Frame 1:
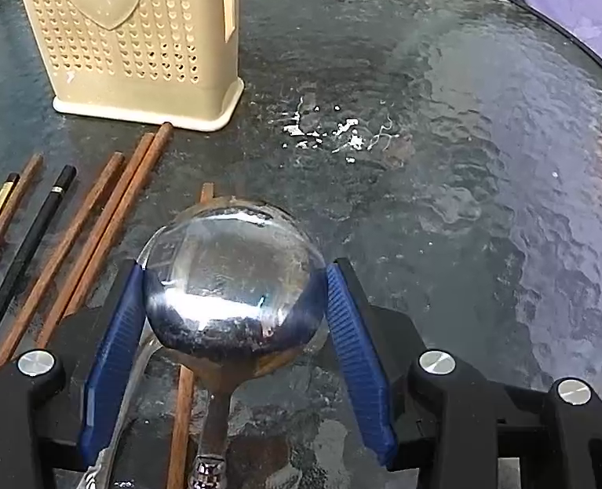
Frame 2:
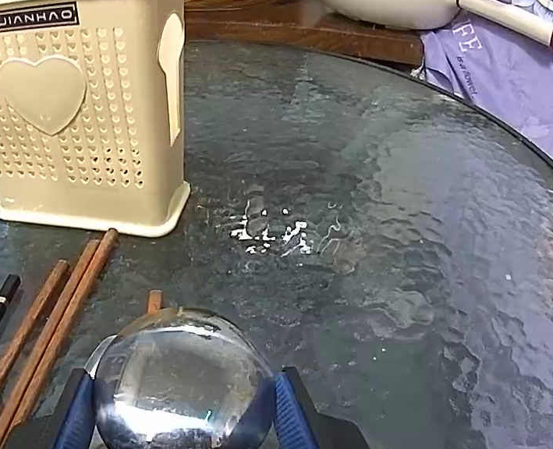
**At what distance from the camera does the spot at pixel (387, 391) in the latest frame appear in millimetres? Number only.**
218

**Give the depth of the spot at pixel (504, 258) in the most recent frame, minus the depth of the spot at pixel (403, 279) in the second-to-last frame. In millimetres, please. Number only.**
68

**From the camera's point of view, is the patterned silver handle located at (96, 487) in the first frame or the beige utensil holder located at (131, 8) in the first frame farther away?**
beige utensil holder

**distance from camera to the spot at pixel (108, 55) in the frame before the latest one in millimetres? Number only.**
264

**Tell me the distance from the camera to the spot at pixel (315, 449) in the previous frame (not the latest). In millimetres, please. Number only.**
184

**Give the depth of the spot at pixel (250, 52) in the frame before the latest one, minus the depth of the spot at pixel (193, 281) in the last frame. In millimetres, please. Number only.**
100

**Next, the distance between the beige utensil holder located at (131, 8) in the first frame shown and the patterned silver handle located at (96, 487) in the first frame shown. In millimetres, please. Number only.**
241

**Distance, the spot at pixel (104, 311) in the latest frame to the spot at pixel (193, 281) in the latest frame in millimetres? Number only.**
53

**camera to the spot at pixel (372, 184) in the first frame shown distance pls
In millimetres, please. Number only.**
278

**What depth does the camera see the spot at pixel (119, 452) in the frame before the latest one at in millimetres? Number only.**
173

